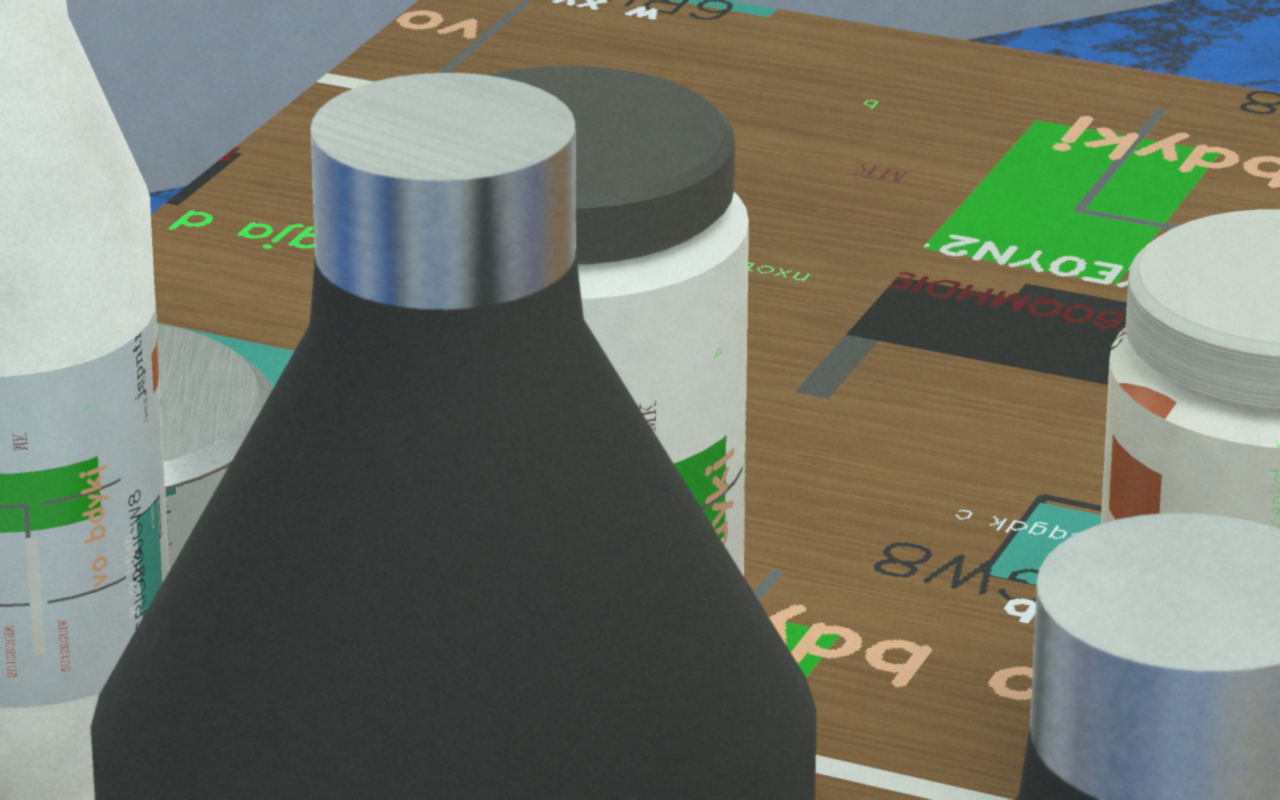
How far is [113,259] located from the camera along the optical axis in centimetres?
91.0

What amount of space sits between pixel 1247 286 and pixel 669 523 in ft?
1.252

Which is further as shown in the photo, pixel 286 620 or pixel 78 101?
pixel 78 101

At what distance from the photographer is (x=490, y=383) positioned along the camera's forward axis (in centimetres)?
52.7

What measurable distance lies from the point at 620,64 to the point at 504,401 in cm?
81.3

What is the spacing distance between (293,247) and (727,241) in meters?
0.323

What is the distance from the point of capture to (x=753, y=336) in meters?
1.180

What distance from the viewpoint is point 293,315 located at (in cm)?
119.0

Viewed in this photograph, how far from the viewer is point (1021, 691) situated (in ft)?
3.364

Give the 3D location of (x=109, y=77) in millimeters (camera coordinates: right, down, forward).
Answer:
(-374, -227, 3287)

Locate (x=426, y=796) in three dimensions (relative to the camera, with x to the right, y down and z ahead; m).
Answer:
(-0.024, 0.045, 0.526)

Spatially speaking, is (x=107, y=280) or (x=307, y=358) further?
(x=107, y=280)

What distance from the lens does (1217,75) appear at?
3530mm

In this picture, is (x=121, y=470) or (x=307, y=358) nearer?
(x=307, y=358)

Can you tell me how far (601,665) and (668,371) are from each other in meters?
0.388

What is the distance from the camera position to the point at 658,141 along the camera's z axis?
921 mm

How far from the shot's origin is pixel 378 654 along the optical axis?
52.7cm

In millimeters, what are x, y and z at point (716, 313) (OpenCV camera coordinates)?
(15, -17, 922)

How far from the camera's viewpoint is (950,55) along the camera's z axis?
1.341 metres

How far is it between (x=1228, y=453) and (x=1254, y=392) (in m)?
0.013

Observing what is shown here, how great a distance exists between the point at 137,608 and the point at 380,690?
426 mm
